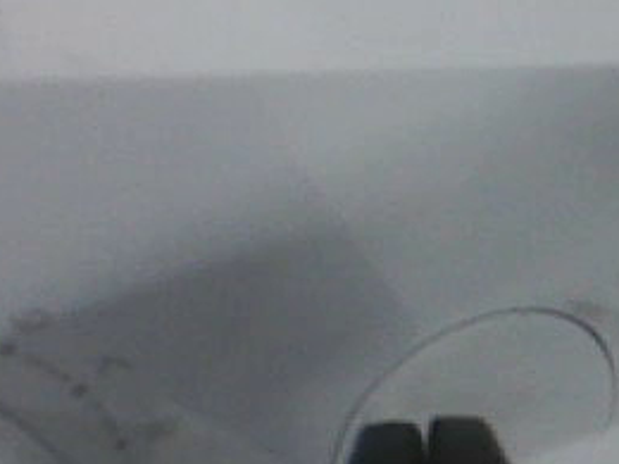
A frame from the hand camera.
The depth of the round button at (503, 370) is 0.131 m.
The camera sees pixel (41, 412) at a depth of 0.111 m.
The camera sees pixel (610, 341) at a depth of 0.135 m.
The segment joining the round button at (503, 370) and pixel (448, 293) has a length of 0.014 m.
In camera coordinates, pixel (448, 293) has a depth of 0.122 m.
The distance between the camera and pixel (27, 27) comes out to 0.105 m.
Measured point to point, pixel (574, 143) and pixel (163, 400) are 0.048 m apart.
